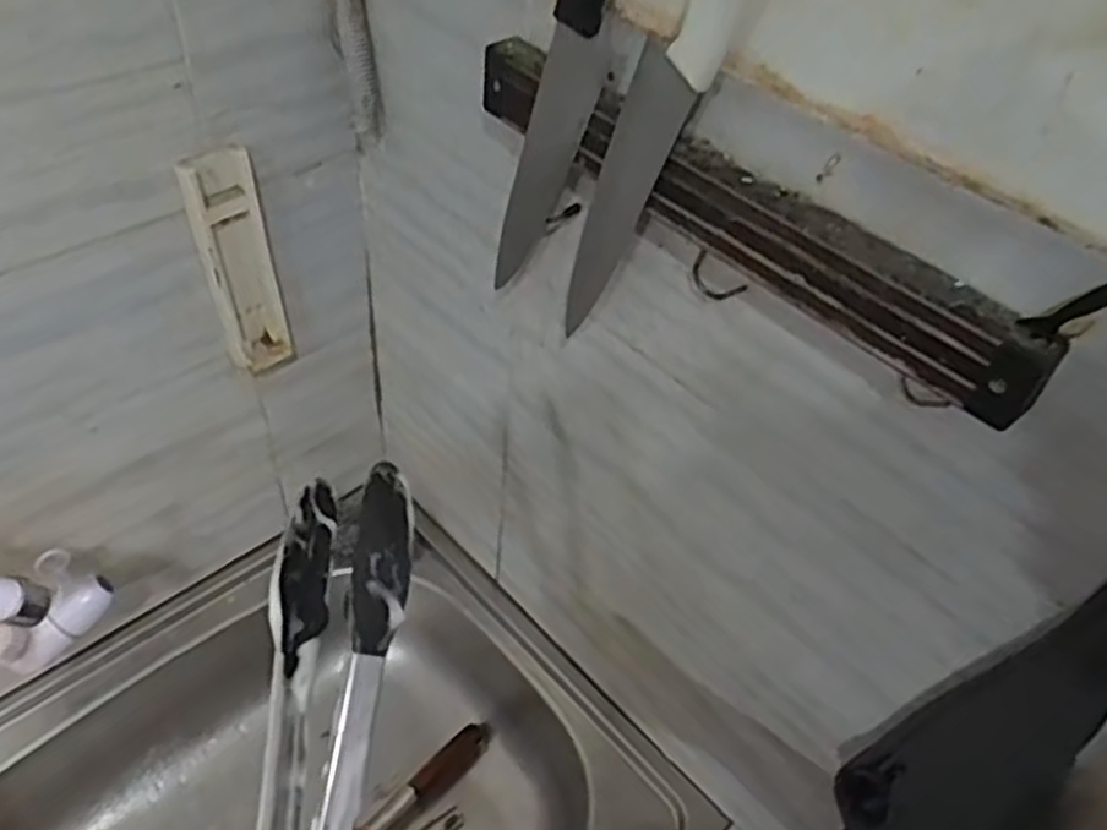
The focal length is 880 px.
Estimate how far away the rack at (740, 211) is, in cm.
43.2
